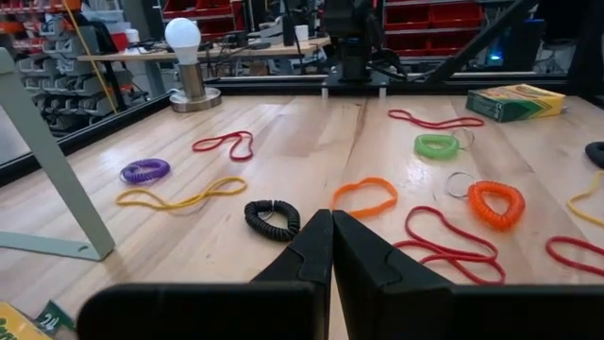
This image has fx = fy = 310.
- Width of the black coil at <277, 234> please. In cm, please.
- The estimated width of the black coil at <277, 234> is 4.3 centimetres.
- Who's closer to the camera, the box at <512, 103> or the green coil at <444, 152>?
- The nearer to the camera, of the box at <512, 103> and the green coil at <444, 152>, is the green coil.
